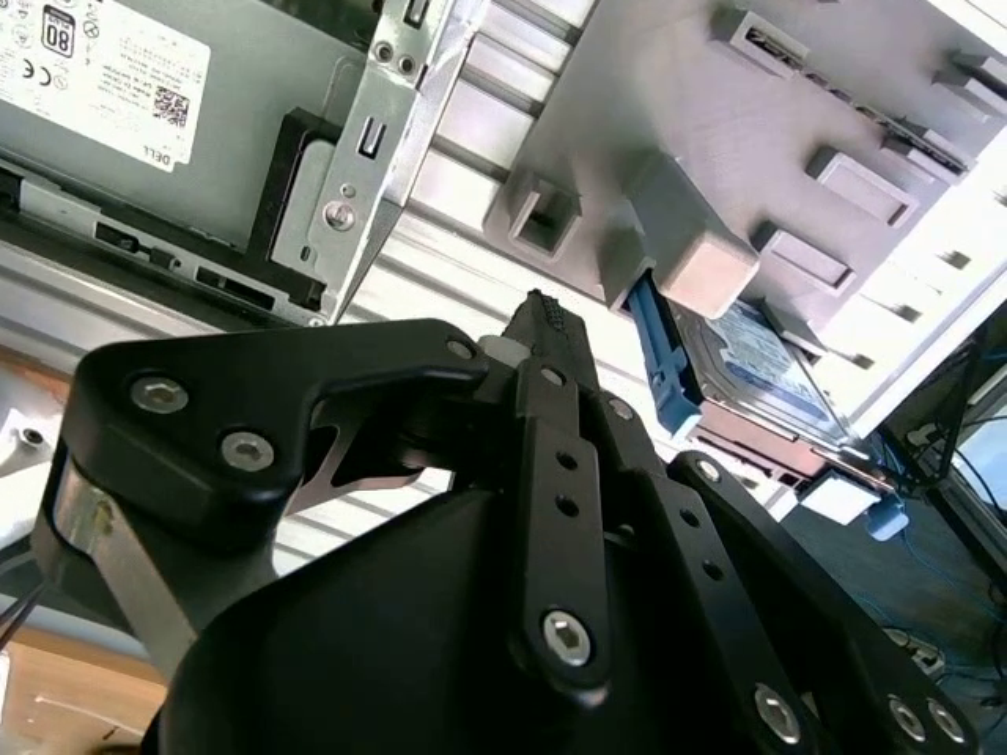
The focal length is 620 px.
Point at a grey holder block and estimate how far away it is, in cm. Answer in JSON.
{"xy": [834, 169], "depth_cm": 32.4}
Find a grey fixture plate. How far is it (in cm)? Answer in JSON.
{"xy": [649, 82], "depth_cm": 31.9}
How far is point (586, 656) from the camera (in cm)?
6.4
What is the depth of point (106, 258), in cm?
20.6
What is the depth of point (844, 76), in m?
0.31
